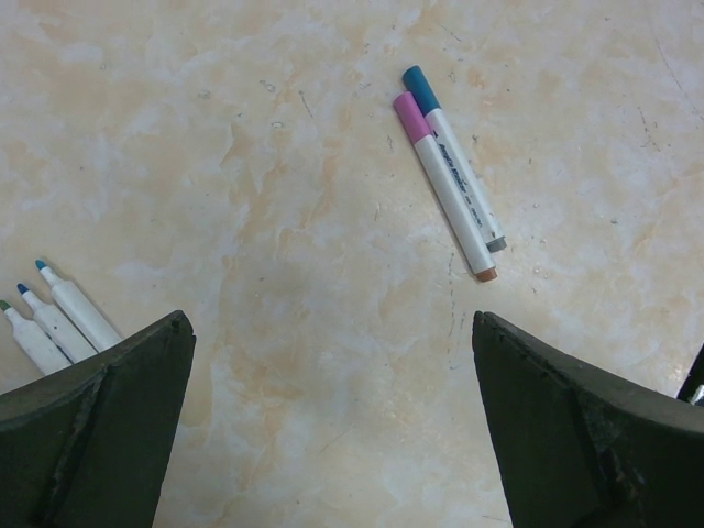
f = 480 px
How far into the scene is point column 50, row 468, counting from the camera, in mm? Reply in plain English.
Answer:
The distance from the camera to point column 50, row 468 is 73 millimetres.
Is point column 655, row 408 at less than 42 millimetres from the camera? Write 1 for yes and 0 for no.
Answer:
0
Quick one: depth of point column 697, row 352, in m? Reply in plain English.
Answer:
Point column 697, row 352 sits 0.298 metres from the camera.
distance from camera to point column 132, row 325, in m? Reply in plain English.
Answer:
The z-distance from the camera to point column 132, row 325 is 0.257 metres.
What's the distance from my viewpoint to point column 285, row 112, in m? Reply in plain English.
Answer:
The camera is separated from point column 285, row 112 by 0.285 metres.
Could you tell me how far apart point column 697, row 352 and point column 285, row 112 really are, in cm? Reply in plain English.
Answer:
The vector from point column 697, row 352 to point column 285, row 112 has a length of 29.2 centimetres.
